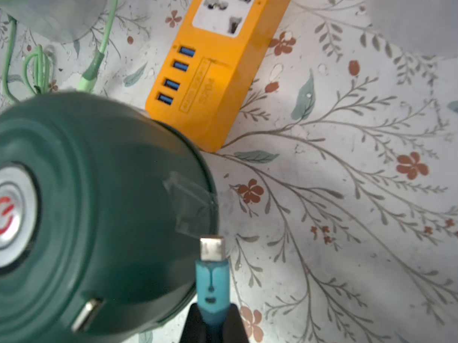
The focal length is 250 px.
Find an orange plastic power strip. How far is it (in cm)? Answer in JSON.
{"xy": [228, 28], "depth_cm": 15.3}
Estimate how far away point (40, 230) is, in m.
0.07
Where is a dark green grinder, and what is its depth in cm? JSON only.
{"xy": [66, 238], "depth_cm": 6.7}
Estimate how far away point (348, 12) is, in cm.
16.0
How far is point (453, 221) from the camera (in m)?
0.13
